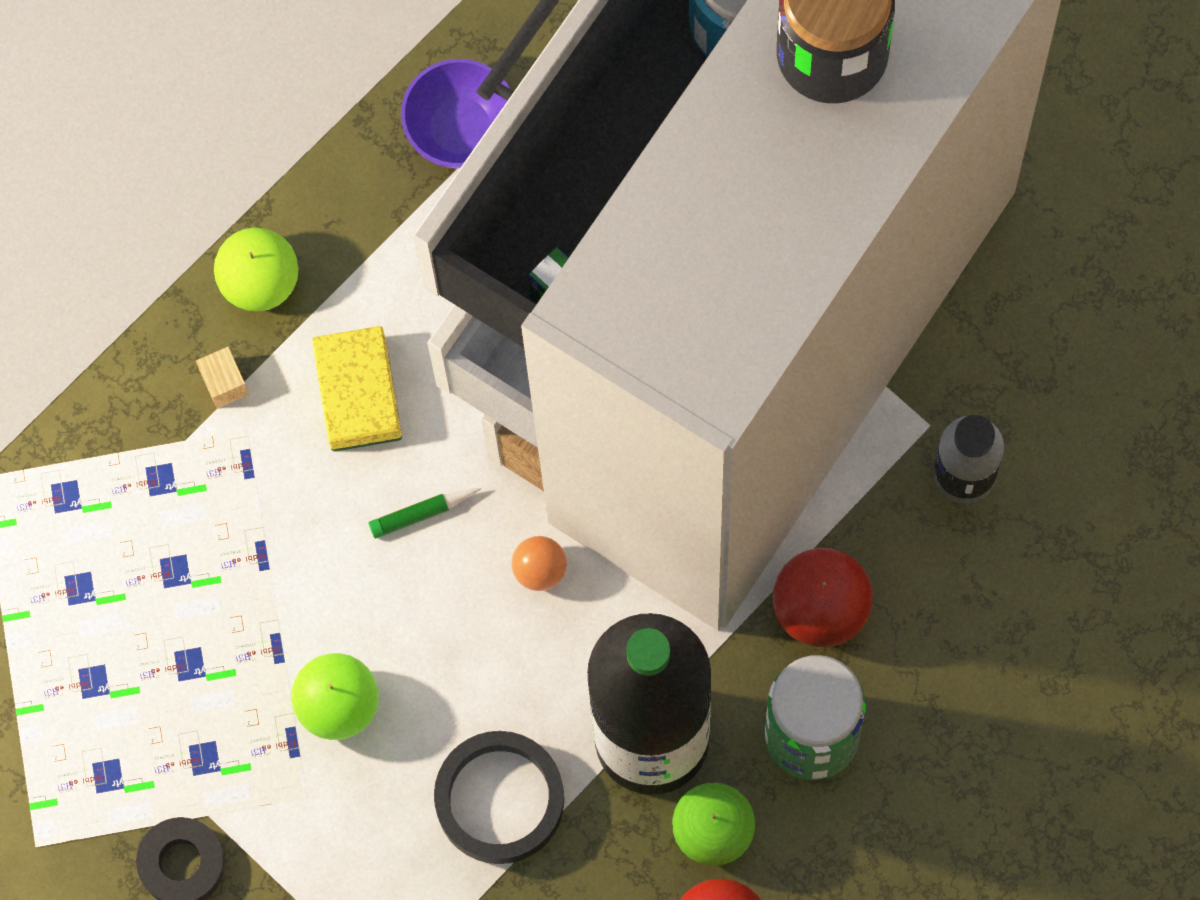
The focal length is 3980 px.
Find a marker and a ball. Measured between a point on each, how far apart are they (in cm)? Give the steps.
Marker: pixel (417, 512), depth ≈ 308.0 cm
Ball: pixel (539, 563), depth ≈ 303.8 cm
Difference across the image ≈ 10.3 cm
Depth difference = 308.0 - 303.8 = 4.2 cm
Straight-line distance = √(difference across the image² + depth difference²) = √(10.3² + 4.2²) = 11.1 cm
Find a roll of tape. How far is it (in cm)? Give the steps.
Location: (496, 745)
Opposite edges: (499, 731), (499, 863)
Size in the image = 863 - 731 = 132 px
Physical size ≈ 10.1 cm
Distance from the camera = focal length × physical size / size in the image = 3980 × 10.1 / 132 = 304.5 cm
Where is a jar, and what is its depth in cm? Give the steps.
Location: (814, 717)
Opposite edges: (767, 711), (862, 724)
Size in the image = √((862 - 767)² + (724 - 711)²) = 96 px
Physical size ≈ 7.0 cm
Distance from the camera = focal length × physical size / size in the image = 3980 × 7.0 / 96 = 290.2 cm
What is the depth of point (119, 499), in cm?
310.3
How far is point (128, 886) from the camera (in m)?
3.02
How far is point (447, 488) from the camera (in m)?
3.10
